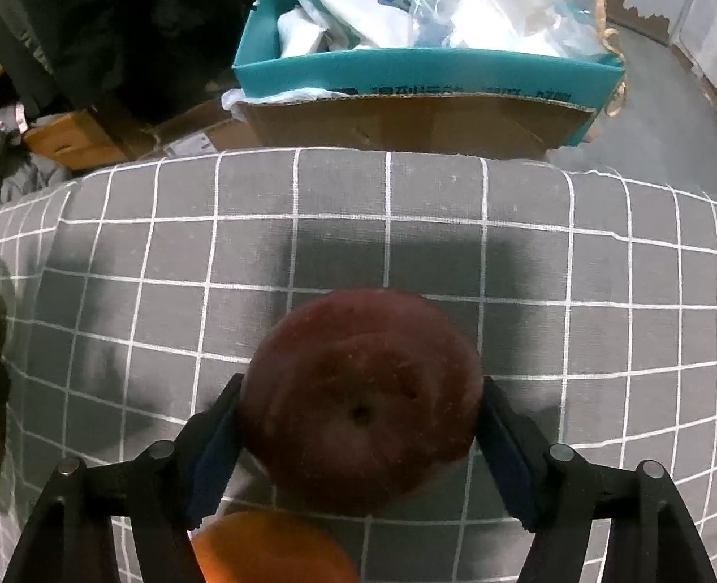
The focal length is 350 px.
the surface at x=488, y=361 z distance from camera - 13.5 centimetres
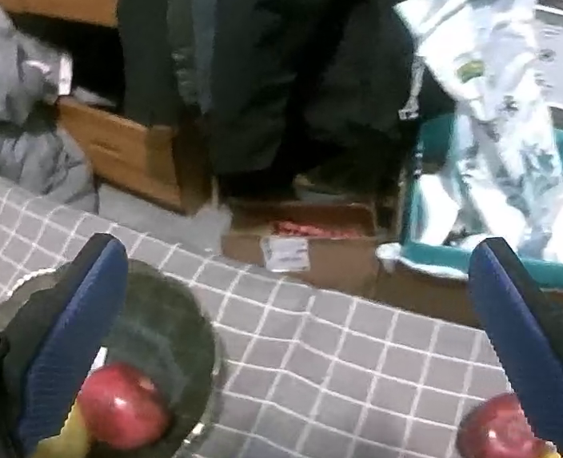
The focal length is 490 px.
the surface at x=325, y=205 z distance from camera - 90.0 centimetres
